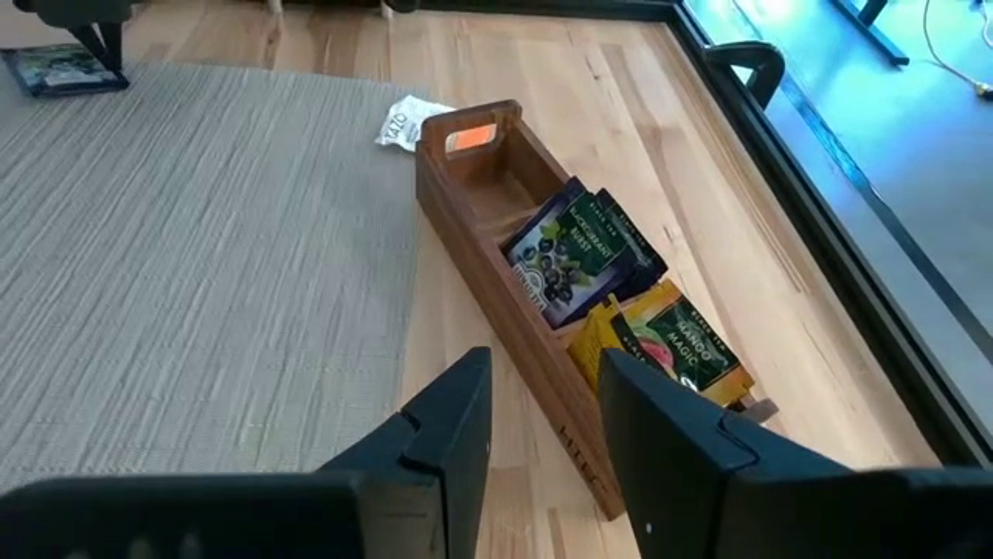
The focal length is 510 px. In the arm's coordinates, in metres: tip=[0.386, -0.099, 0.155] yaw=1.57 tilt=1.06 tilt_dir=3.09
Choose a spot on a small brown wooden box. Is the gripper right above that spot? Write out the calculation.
Small brown wooden box: at (487, 184)
Going straight down, the gripper lands at: (494, 545)
Gap right in the picture ~ -0.009 m
Gap up in the picture ~ 0.232 m
Picture right, in the arm's axes = (cos(yaw), sin(yaw)) = (cos(1.57), sin(1.57)) = (0.001, 1.000)
Picture up, in the arm's axes = (-sin(yaw), cos(yaw)) = (-1.000, 0.001)
Move = gap right * picture right + gap up * picture up = -0.009 * (0.001, 1.000) + 0.232 * (-1.000, 0.001) = (-0.232, -0.009) m
Goal = tip + move = (0.386, -0.099) + (-0.232, -0.009) = (0.154, -0.108) m
Distance to move = sqrt((-0.232)**2 + (-0.009)**2) = 0.232 m
Lined up (within 0.02 m)? 0.232 >= 0.02, so no
